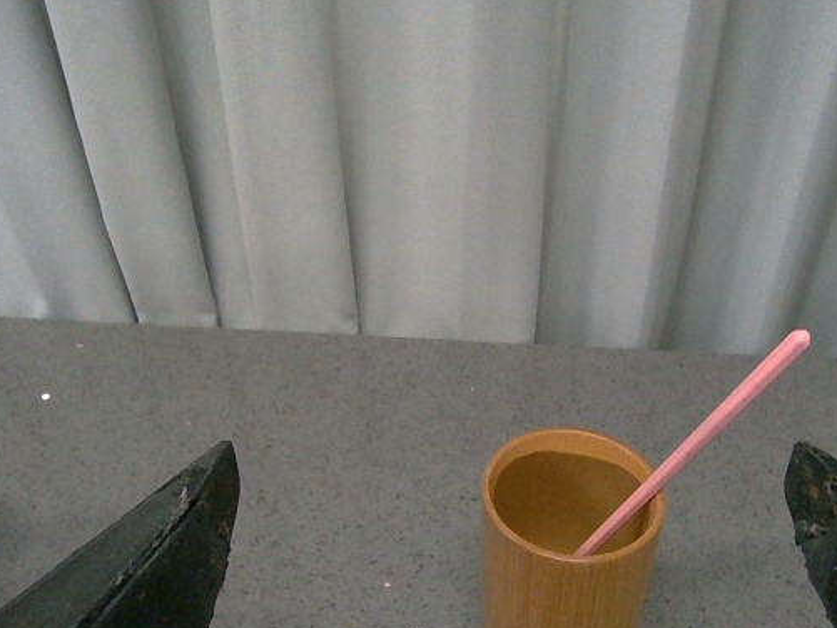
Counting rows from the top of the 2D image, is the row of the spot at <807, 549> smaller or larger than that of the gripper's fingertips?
Larger.

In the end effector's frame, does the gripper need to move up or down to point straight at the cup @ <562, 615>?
Down.

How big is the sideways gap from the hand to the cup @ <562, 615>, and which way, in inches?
1.7 in to the right.

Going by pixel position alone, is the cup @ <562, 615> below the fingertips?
Yes.

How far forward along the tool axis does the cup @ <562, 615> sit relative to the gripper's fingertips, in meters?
About 0.111 m.

